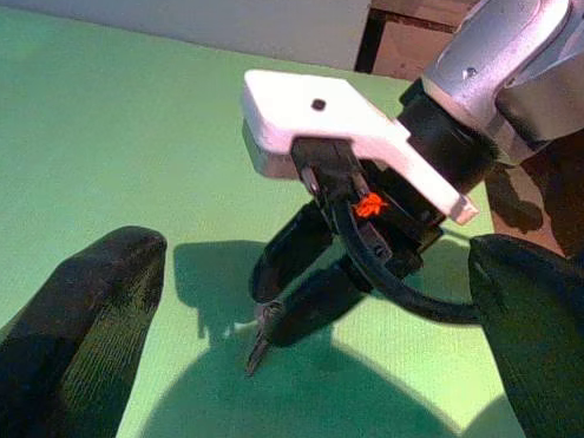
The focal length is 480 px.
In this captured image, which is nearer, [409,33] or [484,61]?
[484,61]

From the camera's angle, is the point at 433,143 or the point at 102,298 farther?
the point at 433,143

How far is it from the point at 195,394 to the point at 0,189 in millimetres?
201

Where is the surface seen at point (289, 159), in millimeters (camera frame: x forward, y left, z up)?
(169, 1, 21)

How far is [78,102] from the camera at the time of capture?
404mm

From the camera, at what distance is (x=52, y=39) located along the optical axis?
0.462 meters

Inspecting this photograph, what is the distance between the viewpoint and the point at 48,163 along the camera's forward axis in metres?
0.347

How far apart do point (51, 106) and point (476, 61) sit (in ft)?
1.117

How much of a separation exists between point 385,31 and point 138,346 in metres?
0.956

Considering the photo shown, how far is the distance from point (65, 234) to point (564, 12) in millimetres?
293

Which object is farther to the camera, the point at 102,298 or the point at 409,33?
the point at 409,33

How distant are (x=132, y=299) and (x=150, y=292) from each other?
0.040 ft

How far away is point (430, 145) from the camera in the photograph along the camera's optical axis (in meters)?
0.209

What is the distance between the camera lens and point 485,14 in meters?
0.203

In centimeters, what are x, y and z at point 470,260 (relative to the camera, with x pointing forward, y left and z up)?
(10.5, -3.8, -0.9)

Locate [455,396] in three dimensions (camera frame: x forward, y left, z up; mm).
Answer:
(277, -93, -101)

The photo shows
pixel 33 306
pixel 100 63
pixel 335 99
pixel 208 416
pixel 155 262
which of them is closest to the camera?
pixel 33 306

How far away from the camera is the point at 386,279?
145 mm

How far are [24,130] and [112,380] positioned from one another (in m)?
0.358

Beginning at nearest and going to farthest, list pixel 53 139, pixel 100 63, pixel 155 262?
pixel 155 262, pixel 53 139, pixel 100 63

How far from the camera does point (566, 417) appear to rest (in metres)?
0.074

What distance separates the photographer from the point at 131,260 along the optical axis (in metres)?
0.081

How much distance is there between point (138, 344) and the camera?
0.293ft
